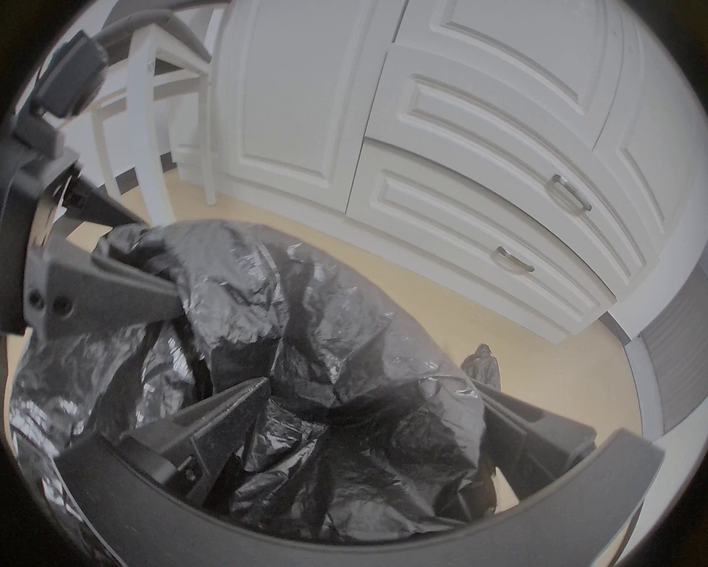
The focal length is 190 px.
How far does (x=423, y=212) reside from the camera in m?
0.37

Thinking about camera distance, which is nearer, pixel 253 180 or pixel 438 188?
pixel 438 188

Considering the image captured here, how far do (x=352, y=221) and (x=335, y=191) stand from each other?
8.4 cm

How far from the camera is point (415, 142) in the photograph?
0.927 ft

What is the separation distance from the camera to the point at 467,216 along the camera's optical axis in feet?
1.12

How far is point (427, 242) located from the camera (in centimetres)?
41.6

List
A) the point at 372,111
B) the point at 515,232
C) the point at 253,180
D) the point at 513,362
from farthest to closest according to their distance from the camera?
the point at 253,180, the point at 513,362, the point at 515,232, the point at 372,111

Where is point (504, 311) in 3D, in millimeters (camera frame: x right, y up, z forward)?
(427, -76, 454)

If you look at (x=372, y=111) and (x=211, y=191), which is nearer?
(x=372, y=111)

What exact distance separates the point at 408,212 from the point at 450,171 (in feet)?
0.40

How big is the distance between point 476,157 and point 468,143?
28mm

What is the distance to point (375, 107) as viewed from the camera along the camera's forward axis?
0.863ft

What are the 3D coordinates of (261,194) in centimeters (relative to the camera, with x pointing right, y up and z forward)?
(-27.4, 26.4, 50.1)

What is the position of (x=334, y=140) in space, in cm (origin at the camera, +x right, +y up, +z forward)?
(-4.0, 29.5, 33.5)

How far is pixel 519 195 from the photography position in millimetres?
261

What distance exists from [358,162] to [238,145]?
354 millimetres

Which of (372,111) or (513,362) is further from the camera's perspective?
(513,362)

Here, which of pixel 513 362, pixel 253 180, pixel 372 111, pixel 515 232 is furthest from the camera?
pixel 253 180

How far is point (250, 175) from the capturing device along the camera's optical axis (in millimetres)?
458

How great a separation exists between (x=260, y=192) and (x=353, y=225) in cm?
30.0

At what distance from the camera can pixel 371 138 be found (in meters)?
0.31

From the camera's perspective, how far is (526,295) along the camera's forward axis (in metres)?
0.39

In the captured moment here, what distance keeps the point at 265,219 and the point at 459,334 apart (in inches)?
23.28
